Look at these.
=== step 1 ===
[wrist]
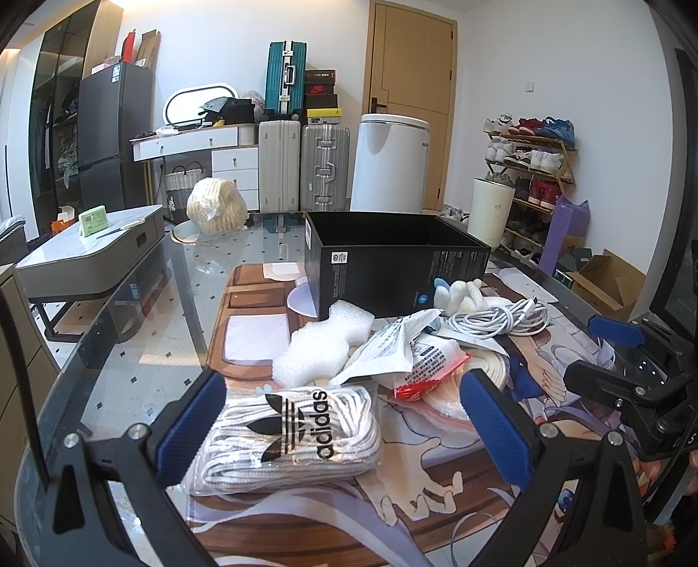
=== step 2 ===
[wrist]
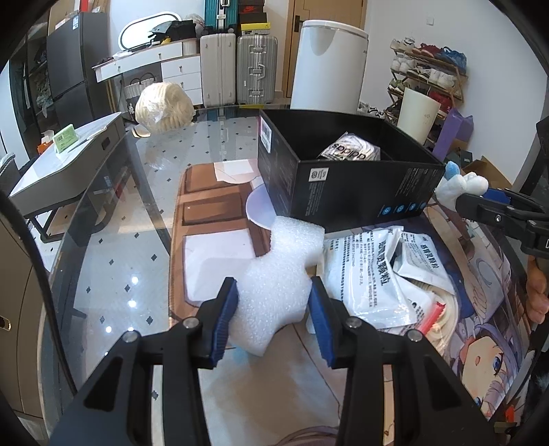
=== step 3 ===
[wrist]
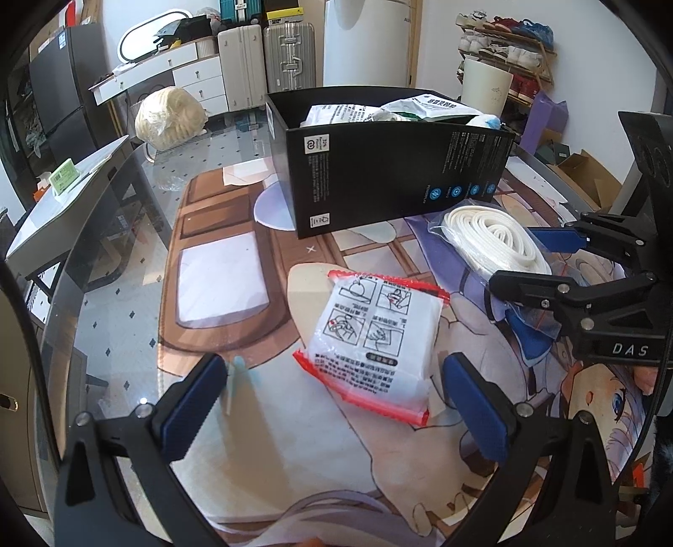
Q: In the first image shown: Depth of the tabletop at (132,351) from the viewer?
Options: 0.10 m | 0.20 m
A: 0.20 m
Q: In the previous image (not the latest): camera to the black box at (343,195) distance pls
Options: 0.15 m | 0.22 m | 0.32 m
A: 0.15 m
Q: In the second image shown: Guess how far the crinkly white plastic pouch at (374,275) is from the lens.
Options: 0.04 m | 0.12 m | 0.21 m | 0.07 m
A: 0.12 m
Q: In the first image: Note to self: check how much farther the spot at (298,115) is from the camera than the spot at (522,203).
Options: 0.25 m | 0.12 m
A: 0.25 m
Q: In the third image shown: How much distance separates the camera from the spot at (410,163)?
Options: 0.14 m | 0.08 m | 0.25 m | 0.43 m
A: 0.14 m
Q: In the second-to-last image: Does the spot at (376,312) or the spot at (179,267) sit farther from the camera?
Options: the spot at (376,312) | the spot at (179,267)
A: the spot at (179,267)
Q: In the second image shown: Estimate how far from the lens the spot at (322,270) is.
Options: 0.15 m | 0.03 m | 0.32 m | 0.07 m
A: 0.15 m
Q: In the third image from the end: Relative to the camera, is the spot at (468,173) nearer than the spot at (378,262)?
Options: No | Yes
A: No
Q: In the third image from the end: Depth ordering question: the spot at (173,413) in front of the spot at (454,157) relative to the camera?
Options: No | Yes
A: Yes
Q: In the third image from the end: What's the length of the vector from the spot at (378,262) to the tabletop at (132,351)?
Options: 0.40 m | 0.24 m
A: 0.24 m
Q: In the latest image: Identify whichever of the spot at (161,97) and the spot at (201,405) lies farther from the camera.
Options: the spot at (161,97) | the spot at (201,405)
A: the spot at (161,97)
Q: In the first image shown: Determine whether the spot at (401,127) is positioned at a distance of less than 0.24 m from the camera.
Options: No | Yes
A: No
